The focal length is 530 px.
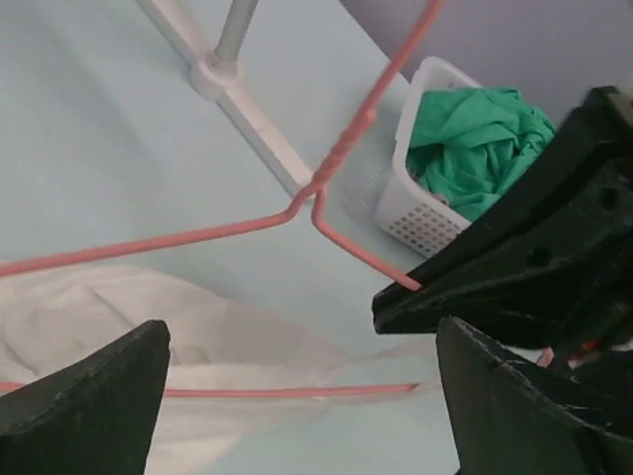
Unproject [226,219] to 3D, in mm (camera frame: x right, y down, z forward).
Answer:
(-90, -17, 529)

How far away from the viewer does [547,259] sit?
0.682 feet

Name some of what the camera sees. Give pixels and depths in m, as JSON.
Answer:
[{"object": "green garment", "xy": [479, 156], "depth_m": 0.643}, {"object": "white basket", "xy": [418, 209], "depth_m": 0.555}]

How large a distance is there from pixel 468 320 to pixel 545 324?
0.034m

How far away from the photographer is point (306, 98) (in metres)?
0.692

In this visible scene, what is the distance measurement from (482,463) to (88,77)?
1.800 ft

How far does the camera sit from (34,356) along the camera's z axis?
37.7 centimetres

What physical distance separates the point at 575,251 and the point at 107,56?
528 mm

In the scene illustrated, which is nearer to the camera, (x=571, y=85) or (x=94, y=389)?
(x=94, y=389)

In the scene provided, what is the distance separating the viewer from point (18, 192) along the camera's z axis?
0.441m

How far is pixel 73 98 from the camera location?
518 mm

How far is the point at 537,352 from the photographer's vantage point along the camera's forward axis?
258 millimetres

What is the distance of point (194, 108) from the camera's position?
1.927 ft

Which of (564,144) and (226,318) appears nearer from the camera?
(564,144)

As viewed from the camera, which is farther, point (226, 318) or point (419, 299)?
point (226, 318)

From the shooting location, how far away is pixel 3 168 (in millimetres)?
445

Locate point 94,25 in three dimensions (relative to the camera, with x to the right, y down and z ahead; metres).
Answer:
(-0.243, -0.231, 0.581)

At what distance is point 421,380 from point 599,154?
1.283ft
